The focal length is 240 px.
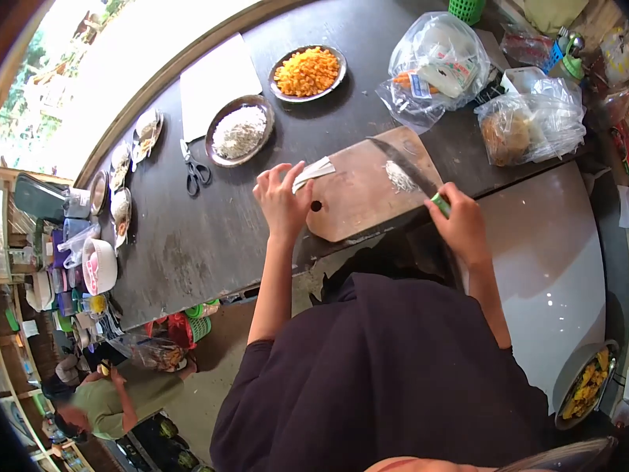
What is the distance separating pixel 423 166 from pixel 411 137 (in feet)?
0.196

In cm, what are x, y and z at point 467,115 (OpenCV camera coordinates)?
(31.9, -26.2, 39.0)

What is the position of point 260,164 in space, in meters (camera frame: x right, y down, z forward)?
(-0.120, -0.155, 0.504)

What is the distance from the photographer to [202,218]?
0.544 m

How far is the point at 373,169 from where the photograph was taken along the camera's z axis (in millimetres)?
430

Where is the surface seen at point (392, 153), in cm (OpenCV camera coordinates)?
(12.4, -13.5, 36.1)

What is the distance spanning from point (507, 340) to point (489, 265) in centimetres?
14.6

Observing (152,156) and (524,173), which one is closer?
(524,173)

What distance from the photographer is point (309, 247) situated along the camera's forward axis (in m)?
0.474

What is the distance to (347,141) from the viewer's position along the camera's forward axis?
46.2cm

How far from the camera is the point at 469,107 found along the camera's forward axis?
38.2cm

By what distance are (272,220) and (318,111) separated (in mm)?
269

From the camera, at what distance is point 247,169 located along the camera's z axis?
511mm

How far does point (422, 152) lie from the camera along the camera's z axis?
401 millimetres

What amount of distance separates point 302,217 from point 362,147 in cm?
18.0

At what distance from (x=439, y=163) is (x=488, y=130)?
0.434 feet

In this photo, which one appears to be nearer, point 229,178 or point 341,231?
point 341,231

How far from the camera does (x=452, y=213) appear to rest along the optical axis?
0.316 m

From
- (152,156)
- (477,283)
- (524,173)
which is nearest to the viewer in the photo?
(477,283)

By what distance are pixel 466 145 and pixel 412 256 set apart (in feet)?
2.999

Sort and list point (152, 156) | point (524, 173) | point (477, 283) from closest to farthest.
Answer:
point (477, 283) → point (524, 173) → point (152, 156)

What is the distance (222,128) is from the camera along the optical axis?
511 mm
